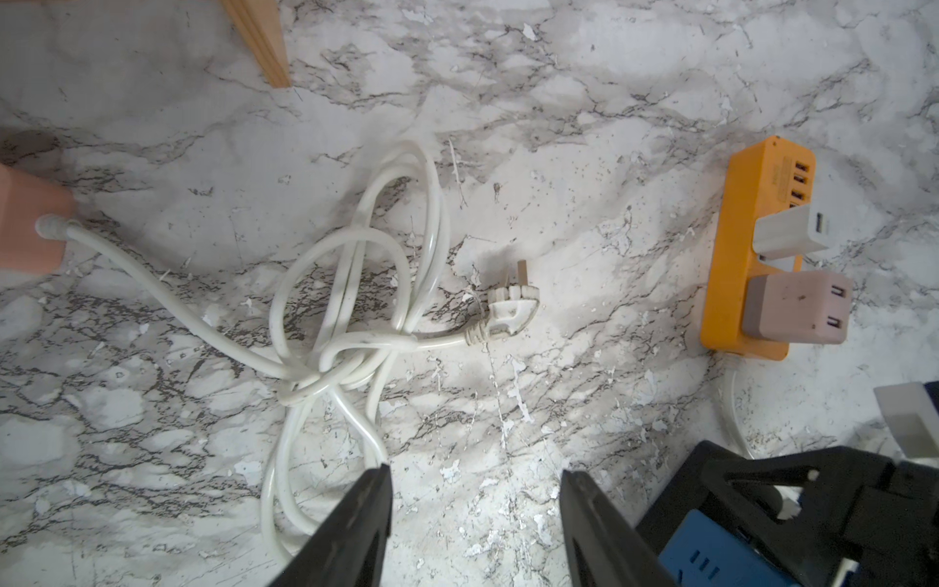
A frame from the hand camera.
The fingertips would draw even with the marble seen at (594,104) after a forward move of 23.6 cm.
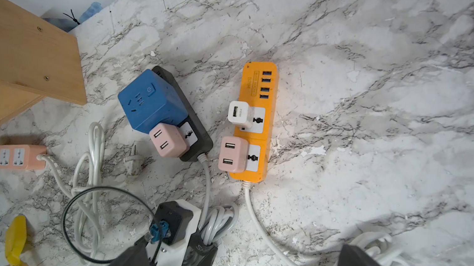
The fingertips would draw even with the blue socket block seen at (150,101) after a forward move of 20.5 cm.
